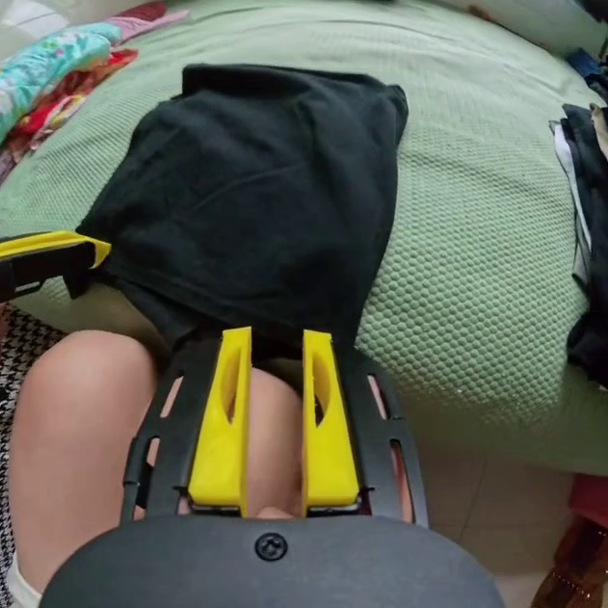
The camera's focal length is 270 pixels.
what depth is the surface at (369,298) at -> 7.9 in
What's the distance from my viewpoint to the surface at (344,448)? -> 2.6 in
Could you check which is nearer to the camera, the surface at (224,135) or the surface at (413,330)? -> the surface at (413,330)
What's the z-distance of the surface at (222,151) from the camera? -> 8.8 in
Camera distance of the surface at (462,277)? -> 7.7 in
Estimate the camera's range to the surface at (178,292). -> 7.9 in
